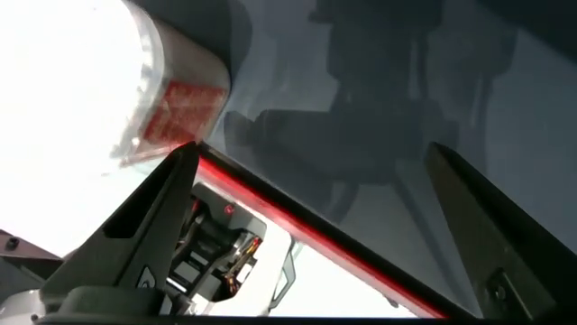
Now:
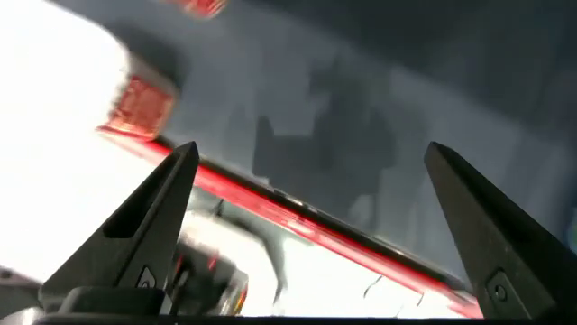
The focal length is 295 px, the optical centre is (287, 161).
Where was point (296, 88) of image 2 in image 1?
[419, 97]
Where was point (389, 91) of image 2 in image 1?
[574, 123]
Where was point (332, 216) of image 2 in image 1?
[435, 292]
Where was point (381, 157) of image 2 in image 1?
hidden
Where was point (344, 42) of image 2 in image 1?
[520, 26]
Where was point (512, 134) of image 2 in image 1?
out of view
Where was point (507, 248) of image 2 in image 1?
on the gripper
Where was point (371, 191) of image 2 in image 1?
hidden
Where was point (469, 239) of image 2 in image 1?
on the gripper
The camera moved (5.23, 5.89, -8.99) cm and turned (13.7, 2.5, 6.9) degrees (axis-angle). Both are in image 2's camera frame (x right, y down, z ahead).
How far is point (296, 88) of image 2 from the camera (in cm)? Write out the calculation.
In image 1: (419, 97)
Lens distortion: small
Corrected for the turn = (419, 97) rotated by (-13.7, -2.5, -6.9) degrees = (396, 155)
Parallax in x = 396 - 296 = 100 px
Pixels from centre = 396 - 287 = 109 px
Depth = (focal length * move right - pixels from centre * move ahead) / parallax = (295 * 5.23 - 109 * (-8.99)) / 100 = (1542.85 - (-979.91)) / 100 = 2522.76 / 100 = 25.2 cm
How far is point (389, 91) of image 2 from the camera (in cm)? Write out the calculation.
In image 1: (574, 123)
Lens distortion: small
Corrected for the turn = (574, 123) rotated by (-13.7, -2.5, -6.9) degrees = (544, 162)
Parallax in x = 544 - 389 = 155 px
Pixels from centre = 544 - 287 = 257 px
Depth = (focal length * move right - pixels from centre * move ahead) / parallax = (295 * 5.23 - 257 * (-8.99)) / 155 = (1542.85 - (-2310.43)) / 155 = 3853.28 / 155 = 24.9 cm
